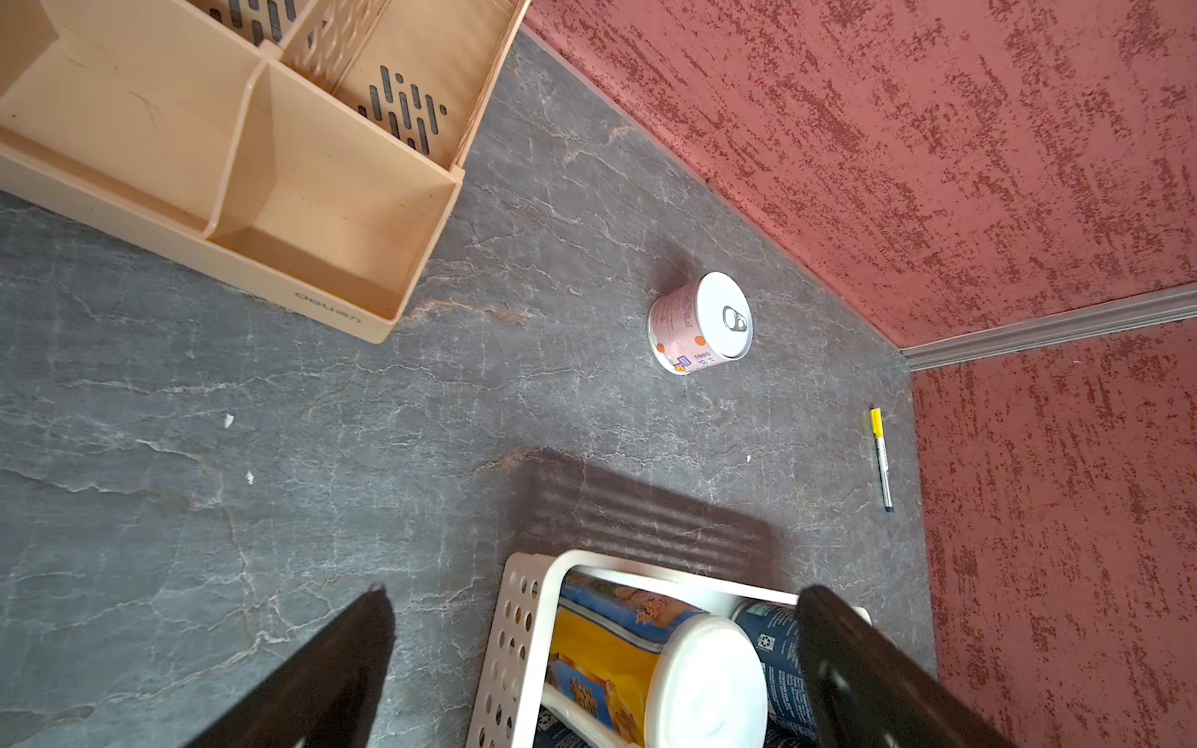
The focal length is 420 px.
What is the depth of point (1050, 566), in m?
0.598
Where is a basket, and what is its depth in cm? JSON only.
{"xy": [272, 159], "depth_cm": 21.5}
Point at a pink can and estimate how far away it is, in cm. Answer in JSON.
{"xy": [700, 320], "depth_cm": 35.2}
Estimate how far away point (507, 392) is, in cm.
30.4
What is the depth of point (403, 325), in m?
0.272
